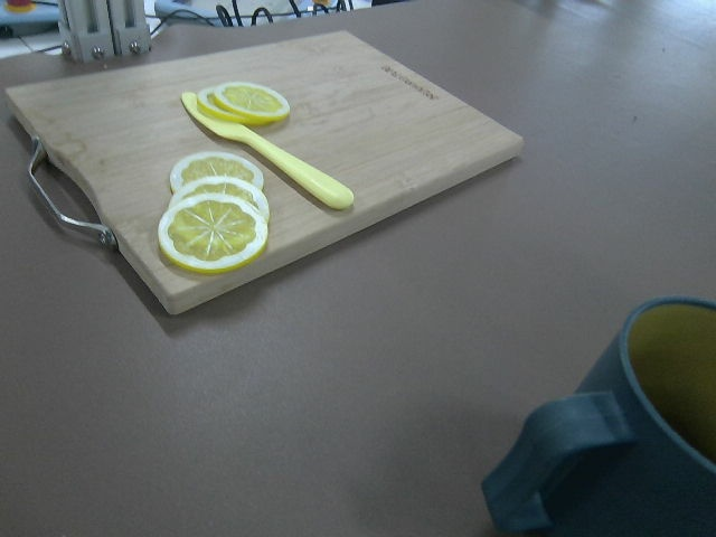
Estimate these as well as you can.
How far away from the viewer does pixel (439, 46) sit? Answer: 613 millimetres
Pixel (254, 138) farther than pixel (406, 321) by? Answer: 64 millimetres
How far does the camera sit from pixel (86, 293)? Answer: 274 millimetres
Find the distance between pixel (439, 46) and pixel (86, 293). Answer: 498 millimetres
distance from pixel (445, 134) to pixel (254, 138)? Answer: 160 millimetres
What's the straight distance from pixel (406, 321) over to pixel (495, 291)? Answer: 68 millimetres
